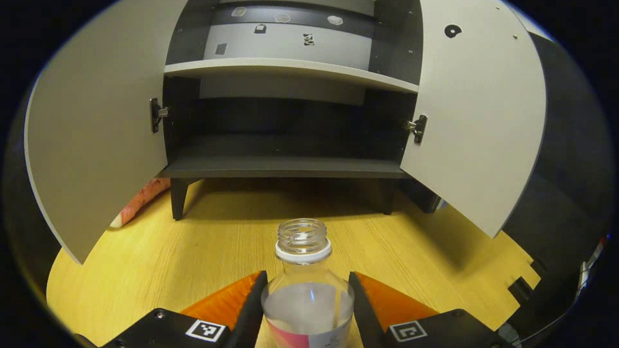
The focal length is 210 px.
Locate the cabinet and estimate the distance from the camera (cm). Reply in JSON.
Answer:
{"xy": [289, 116], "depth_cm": 53.4}

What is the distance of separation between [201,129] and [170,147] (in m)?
0.216

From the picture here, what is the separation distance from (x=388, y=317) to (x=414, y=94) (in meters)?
0.396

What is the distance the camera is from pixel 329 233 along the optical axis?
0.342m

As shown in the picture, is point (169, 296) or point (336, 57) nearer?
point (169, 296)

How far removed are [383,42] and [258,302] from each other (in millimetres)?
650

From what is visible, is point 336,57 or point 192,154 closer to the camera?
point 192,154

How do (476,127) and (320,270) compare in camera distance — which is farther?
(476,127)

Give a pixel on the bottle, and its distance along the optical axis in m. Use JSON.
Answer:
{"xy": [309, 316], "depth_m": 0.089}

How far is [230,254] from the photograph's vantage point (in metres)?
0.275

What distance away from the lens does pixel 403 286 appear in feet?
0.770

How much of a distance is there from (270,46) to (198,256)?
0.581 m

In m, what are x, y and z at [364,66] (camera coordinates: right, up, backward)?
(0.163, 0.371, -0.527)

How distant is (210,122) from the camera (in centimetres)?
49.2

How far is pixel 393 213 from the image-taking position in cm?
41.4

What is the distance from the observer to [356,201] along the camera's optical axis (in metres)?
0.449

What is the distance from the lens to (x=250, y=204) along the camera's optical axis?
0.402 meters

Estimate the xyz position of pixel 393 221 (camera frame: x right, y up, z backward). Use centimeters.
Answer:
(17.3, -10.8, -38.6)

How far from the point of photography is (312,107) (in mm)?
534
